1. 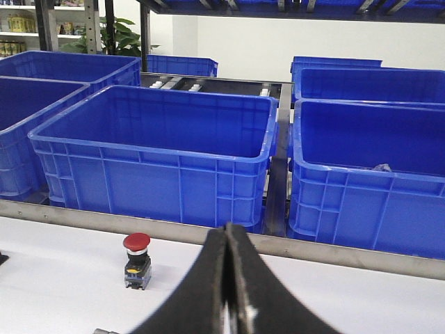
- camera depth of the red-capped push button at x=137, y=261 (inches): 20
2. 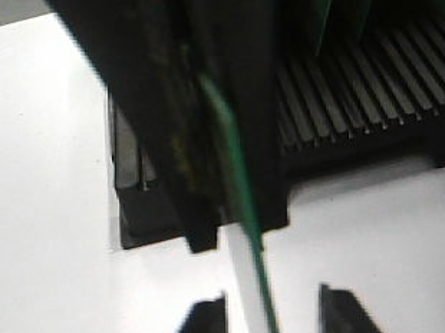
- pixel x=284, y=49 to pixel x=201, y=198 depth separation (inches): 13
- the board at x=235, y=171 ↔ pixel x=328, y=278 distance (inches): 10
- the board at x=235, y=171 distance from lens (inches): 4
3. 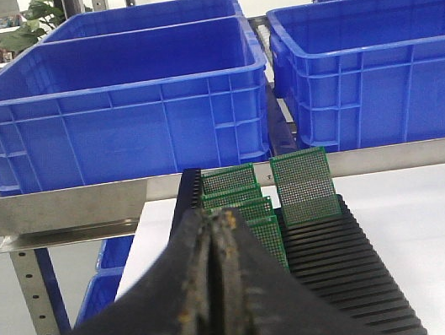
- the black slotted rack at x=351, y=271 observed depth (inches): 14
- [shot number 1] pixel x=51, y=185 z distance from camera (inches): 26
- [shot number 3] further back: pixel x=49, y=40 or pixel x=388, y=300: pixel x=49, y=40
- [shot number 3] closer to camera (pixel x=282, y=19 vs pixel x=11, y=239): pixel x=11, y=239
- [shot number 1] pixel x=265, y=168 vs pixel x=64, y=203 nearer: pixel x=265, y=168
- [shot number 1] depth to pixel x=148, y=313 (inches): 18
